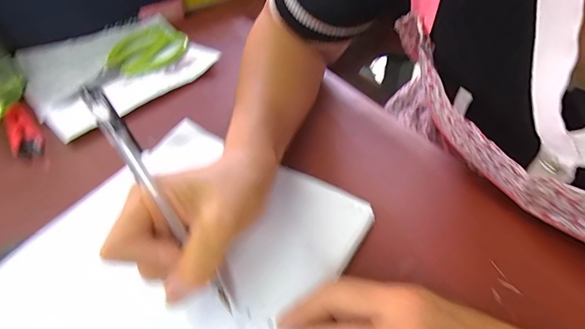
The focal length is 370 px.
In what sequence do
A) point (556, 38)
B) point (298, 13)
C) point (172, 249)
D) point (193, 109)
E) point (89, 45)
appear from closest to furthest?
point (556, 38), point (172, 249), point (298, 13), point (193, 109), point (89, 45)

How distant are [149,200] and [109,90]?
28.7 centimetres

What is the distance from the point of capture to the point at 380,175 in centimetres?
38.0

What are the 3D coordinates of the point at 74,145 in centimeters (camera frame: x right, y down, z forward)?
(-22.9, -2.0, 38.8)

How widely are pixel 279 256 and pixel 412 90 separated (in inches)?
12.71

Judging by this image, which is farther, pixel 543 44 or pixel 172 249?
pixel 172 249

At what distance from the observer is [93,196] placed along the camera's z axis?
0.329 meters

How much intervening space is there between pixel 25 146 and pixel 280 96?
0.279 meters

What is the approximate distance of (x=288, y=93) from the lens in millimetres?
372

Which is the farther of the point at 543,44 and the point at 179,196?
the point at 179,196

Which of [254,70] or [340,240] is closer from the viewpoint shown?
[340,240]

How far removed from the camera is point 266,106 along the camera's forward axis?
0.338 m

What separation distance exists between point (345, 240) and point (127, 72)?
0.367 m

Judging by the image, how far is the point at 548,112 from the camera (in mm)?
198

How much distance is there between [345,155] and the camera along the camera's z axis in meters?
0.383

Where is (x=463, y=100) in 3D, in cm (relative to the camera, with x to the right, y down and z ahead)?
(11.4, -4.2, 25.0)

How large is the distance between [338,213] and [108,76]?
1.159ft

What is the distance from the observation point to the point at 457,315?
0.638 feet

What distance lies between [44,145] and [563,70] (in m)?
0.453

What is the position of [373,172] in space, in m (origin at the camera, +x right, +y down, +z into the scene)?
(0.082, 0.008, 0.381)

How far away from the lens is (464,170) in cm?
39.3

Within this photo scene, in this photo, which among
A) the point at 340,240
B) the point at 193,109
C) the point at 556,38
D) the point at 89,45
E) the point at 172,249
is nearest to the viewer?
the point at 556,38

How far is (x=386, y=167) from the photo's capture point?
0.391 m
